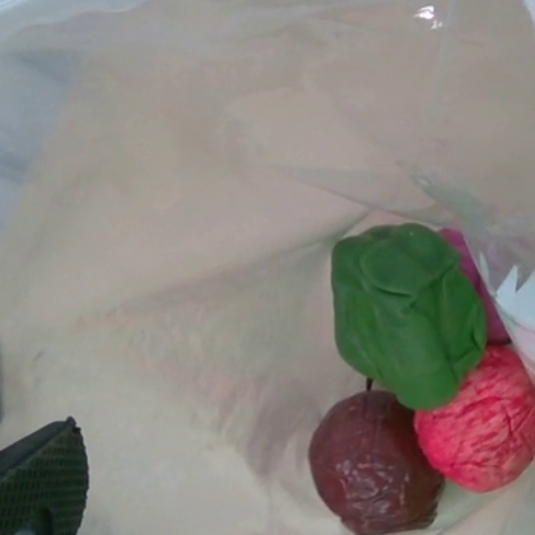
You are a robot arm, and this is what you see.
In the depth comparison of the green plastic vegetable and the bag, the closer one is the green plastic vegetable.
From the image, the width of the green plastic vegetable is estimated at 3.0in.
